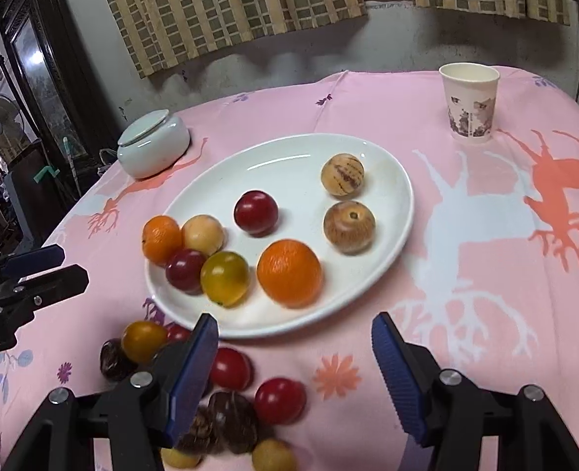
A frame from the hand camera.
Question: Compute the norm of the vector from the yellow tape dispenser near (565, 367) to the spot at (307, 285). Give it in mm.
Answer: I can't spot any yellow tape dispenser.

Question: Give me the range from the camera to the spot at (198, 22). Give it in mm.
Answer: 877 mm or so.

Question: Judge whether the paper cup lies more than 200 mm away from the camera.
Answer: Yes.

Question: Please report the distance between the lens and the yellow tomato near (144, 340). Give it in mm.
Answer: Roughly 212 mm from the viewpoint.

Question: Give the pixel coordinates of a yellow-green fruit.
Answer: (224, 278)

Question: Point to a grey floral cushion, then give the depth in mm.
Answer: I don't see any grey floral cushion in this image.

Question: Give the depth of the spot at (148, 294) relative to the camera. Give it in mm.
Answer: Approximately 286 mm.

